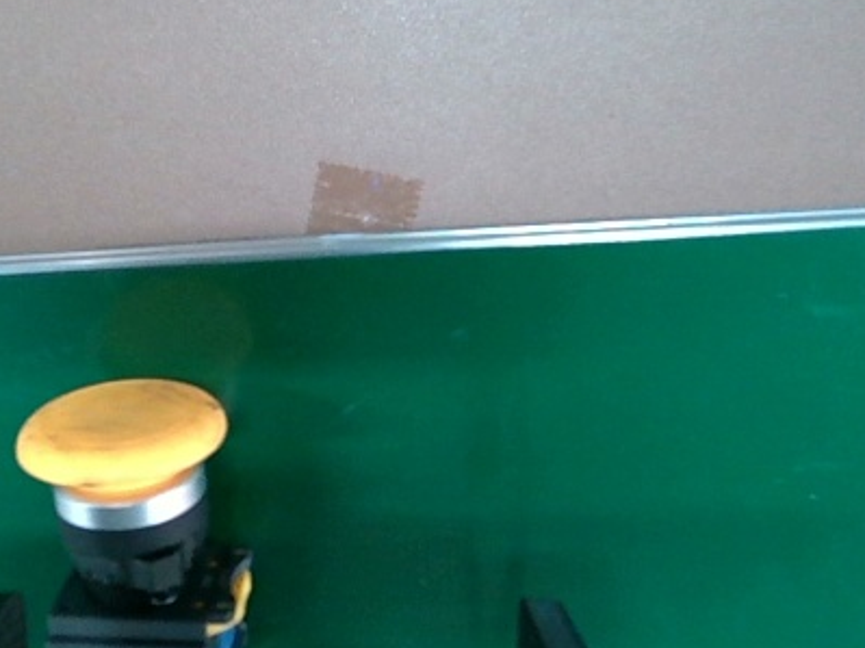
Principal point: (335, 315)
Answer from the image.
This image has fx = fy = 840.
**Question:** what's the x/y/z offset of the yellow-capped button from the fingertips in metres? camera axes: x right, y down, z forward
**Answer:** [-0.030, -0.036, -0.005]

